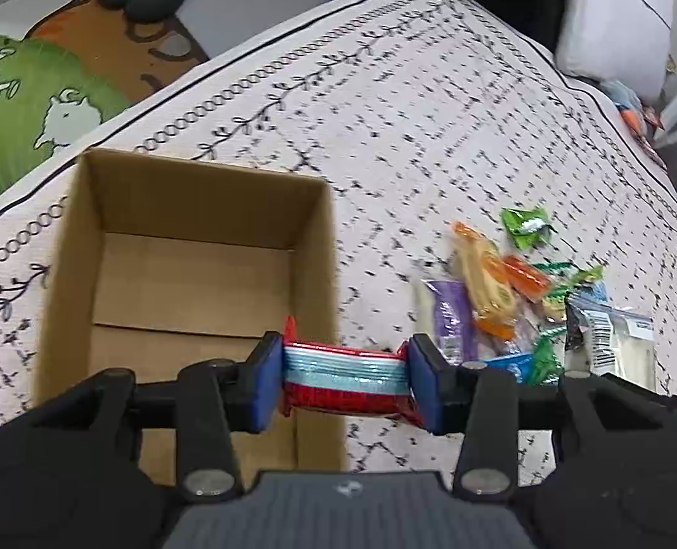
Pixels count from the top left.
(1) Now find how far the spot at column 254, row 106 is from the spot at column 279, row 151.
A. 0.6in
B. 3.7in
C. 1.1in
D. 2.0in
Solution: D. 2.0in
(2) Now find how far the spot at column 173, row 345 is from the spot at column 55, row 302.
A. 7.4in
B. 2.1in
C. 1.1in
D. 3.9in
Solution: D. 3.9in
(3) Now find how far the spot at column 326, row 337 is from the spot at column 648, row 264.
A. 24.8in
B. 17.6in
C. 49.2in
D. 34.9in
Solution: B. 17.6in
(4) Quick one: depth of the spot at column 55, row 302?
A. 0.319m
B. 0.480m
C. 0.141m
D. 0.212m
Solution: D. 0.212m
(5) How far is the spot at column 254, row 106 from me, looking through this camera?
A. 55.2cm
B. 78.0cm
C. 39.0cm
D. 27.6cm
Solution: C. 39.0cm
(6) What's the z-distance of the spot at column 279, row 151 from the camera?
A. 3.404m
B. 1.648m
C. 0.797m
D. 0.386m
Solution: D. 0.386m
